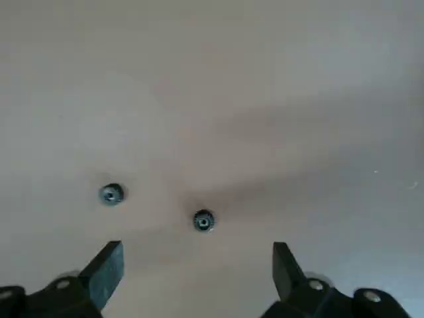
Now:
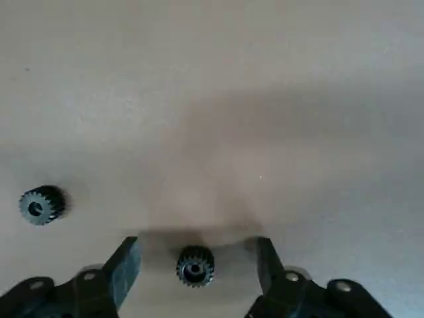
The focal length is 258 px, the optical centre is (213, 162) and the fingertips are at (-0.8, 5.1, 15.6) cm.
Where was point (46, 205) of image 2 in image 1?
[115, 194]
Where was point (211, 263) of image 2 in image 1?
[213, 217]
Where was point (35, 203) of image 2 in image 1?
[108, 193]
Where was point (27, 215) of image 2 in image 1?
[104, 200]
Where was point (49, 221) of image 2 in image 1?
[117, 203]
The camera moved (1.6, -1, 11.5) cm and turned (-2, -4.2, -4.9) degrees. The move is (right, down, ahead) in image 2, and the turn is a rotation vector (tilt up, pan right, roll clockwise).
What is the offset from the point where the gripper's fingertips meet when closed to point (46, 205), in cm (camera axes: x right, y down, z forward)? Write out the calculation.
In image 1: (115, 194)
Lens distortion: small
Corrected for the turn = (115, 194) rotated by (2, 4.2, 4.9) degrees = (134, 177)
Shift in x = 134 − 46 = 88 px
Pixels from centre = 134 − 213 = -79 px
Depth = (focal length × move right − pixels from centre × move ahead) ÷ shift = (258 × 1.6 − (-79) × 11.5) ÷ 88 = (412.8 − (-908.5)) ÷ 88 = 1321.3 ÷ 88 = 15.0 cm
Right of the camera = (x − centre x) × depth ÷ focal length = (46 − 213) × 15.0 ÷ 258 = -9.7 cm
Down from the camera = (y − centre y) × depth ÷ focal length = (205 − 162) × 15.0 ÷ 258 = 2.5 cm
Offset = (right, down, depth) − fingertips = (-9.7, 2.5, 15.0) − (-0.8, 5.1, 15.6) = (-8.9, -2.6, -0.6) cm
Between the fingers? no
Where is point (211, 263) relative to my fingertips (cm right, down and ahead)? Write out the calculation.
In image 1: (213, 217)
Lens distortion: small
Corrected for the turn = (213, 217) rotated by (2, 4.2, 4.9) degrees = (228, 208)
Shift in y = 208 − 263 = -55 px
Pixels from centre = 208 − 162 = 46 px
Depth = (focal length × move down − pixels from centre × move ahead) ÷ shift = (258 × (-1) − 46 × 11.5) ÷ (-55) = (-258 − 529) ÷ (-55) = -787 ÷ (-55) = 14.3 cm
Right of the camera = (x − centre x) × depth ÷ focal length = (211 − 213) × 14.3 ÷ 258 = -0.1 cm
Down from the camera = (y − centre y) × depth ÷ focal length = (263 − 162) × 14.3 ÷ 258 = 5.6 cm
Offset = (right, down, depth) − fingertips = (-0.1, 5.6, 14.3) − (-0.8, 5.1, 15.6) = (0.7, 0.5, -1.3) cm
Between the fingers? yes
